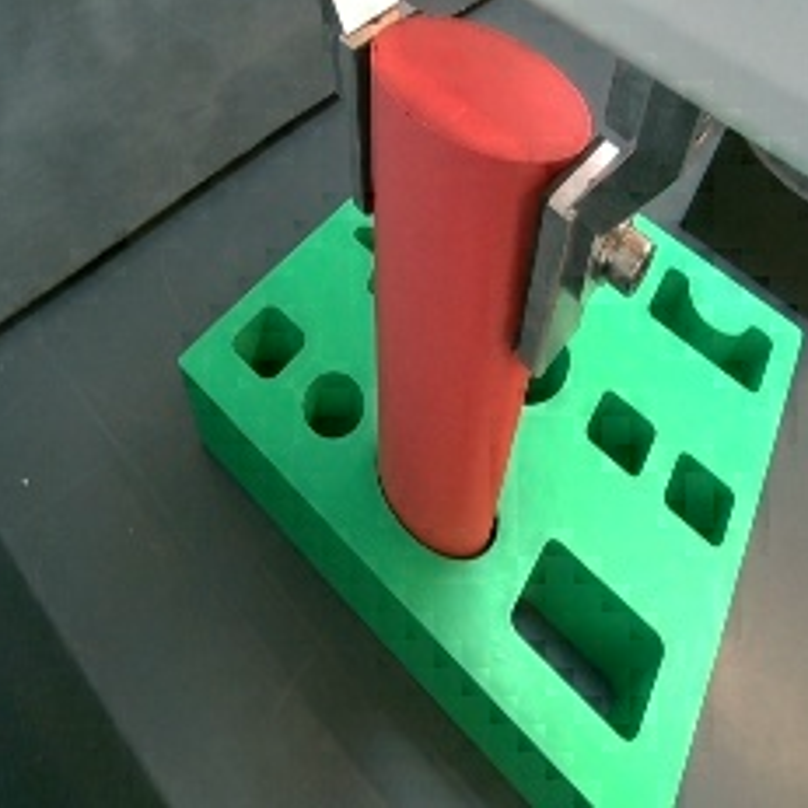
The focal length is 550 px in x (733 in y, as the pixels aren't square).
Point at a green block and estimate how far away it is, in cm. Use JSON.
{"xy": [578, 652], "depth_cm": 25.0}
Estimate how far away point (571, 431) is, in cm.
24.8
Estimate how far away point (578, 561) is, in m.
0.220
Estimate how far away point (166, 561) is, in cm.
24.9
